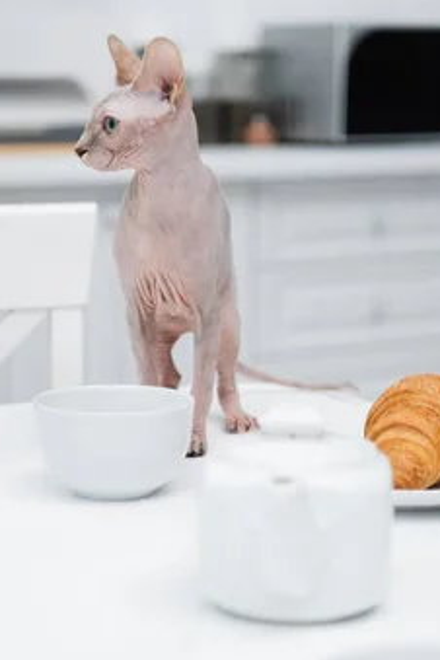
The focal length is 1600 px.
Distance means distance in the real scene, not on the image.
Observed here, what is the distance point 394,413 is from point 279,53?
251 cm

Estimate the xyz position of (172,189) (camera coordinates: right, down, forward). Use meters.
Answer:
(-0.03, -0.10, 1.11)

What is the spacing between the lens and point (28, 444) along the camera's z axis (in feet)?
3.97

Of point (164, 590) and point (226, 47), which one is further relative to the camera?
point (226, 47)

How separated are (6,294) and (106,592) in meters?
0.75

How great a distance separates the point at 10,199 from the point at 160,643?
207 centimetres

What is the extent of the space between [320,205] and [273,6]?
736 millimetres

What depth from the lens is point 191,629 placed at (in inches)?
31.0

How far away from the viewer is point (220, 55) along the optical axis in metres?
3.54

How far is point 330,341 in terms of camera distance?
125 inches

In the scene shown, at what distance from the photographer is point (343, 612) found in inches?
31.3

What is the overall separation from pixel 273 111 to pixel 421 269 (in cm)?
50

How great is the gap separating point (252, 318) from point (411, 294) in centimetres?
40

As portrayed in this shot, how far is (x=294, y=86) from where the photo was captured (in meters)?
3.43

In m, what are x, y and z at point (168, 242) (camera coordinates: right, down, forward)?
(-0.04, -0.06, 1.11)

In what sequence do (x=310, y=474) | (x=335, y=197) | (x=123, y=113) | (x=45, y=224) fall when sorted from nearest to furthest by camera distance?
(x=310, y=474) < (x=123, y=113) < (x=45, y=224) < (x=335, y=197)

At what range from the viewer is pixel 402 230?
10.6 feet

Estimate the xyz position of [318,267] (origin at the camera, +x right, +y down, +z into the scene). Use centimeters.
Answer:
(19, -12, 313)

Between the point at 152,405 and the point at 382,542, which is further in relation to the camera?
the point at 152,405

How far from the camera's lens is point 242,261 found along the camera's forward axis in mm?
3027

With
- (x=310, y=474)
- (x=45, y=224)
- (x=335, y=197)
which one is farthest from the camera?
(x=335, y=197)

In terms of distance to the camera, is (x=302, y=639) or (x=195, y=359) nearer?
(x=302, y=639)

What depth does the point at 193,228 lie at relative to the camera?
43.8 inches
